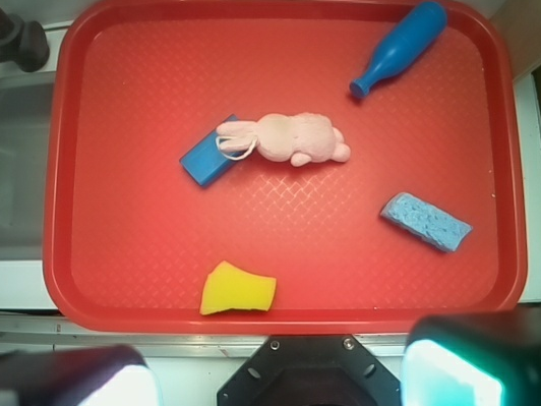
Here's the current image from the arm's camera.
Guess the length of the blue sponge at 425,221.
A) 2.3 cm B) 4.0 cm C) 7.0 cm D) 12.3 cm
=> C) 7.0 cm
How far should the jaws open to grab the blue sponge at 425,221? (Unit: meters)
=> 0.030 m.
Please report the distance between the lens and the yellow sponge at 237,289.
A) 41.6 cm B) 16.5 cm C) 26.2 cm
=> C) 26.2 cm
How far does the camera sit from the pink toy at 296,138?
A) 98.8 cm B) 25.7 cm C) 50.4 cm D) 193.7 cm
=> B) 25.7 cm
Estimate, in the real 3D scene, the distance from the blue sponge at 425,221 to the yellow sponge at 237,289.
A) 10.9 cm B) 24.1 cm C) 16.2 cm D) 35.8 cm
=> C) 16.2 cm
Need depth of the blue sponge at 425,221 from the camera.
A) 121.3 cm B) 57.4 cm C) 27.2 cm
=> C) 27.2 cm
